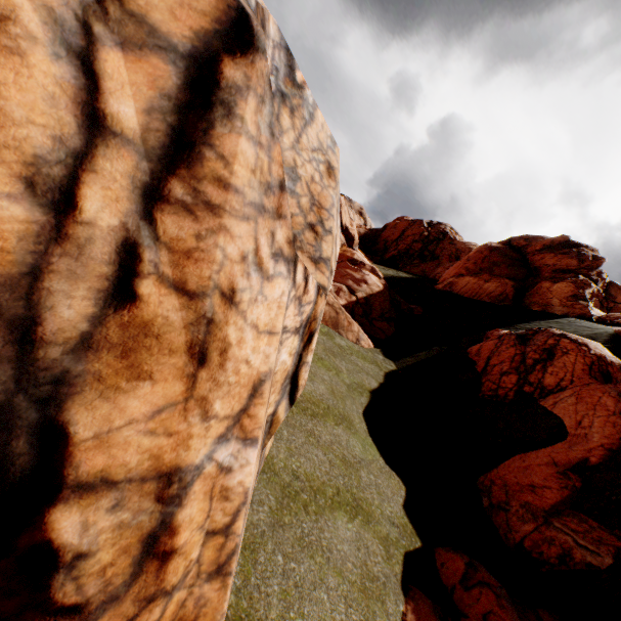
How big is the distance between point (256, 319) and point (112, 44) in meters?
3.00

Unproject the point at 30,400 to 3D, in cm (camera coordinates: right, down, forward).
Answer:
(-221, 71, 258)

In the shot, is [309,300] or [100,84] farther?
[309,300]

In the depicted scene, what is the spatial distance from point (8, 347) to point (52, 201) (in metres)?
1.14

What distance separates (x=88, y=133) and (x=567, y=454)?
14.9m

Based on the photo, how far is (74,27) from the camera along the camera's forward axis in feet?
8.26

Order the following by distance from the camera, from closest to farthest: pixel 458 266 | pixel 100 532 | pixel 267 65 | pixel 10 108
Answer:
pixel 10 108
pixel 100 532
pixel 267 65
pixel 458 266

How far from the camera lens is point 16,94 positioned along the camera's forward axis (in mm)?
2253

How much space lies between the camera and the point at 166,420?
3428mm

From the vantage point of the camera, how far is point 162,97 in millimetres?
3045

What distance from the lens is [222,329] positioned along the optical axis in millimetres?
3818

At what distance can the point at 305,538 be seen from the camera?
21.3 ft

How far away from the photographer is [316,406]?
413 inches

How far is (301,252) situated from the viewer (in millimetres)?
6196

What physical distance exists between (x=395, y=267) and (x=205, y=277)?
46.8m

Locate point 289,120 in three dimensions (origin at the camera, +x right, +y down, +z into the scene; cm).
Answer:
(-42, -368, 631)

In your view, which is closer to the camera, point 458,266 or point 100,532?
point 100,532

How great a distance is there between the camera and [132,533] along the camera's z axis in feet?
11.1

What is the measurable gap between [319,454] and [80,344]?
24.1 feet

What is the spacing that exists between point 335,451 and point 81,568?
698 cm

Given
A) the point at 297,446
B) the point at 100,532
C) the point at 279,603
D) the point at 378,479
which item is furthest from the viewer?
the point at 378,479

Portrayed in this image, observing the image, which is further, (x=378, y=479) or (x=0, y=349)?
(x=378, y=479)

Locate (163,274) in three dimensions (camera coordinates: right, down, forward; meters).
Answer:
(-1.45, -0.35, 3.21)
